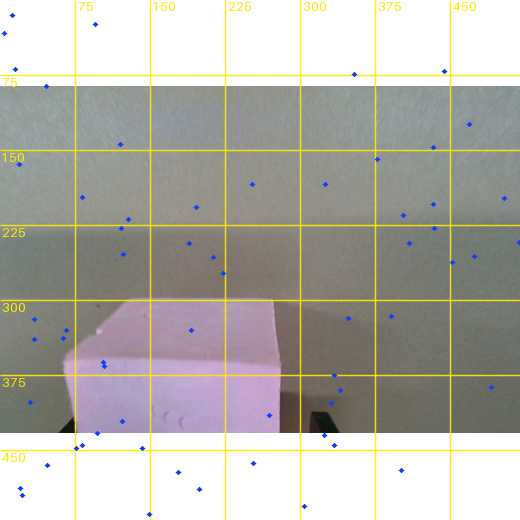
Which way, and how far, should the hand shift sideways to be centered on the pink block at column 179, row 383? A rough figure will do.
3 millimeters to the left
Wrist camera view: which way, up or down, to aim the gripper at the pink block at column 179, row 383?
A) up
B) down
A
